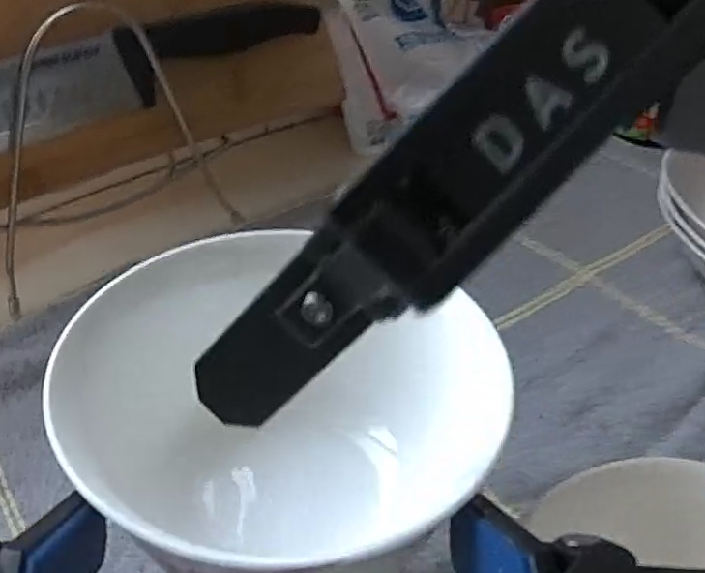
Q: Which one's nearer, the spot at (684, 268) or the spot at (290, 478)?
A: Of the spot at (684, 268) and the spot at (290, 478), the camera is closer to the spot at (290, 478).
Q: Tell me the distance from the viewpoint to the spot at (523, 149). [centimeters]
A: The image puts the spot at (523, 149) at a depth of 9 centimetres.
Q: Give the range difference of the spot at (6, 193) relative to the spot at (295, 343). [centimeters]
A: The extra depth of the spot at (6, 193) over the spot at (295, 343) is 24 centimetres.
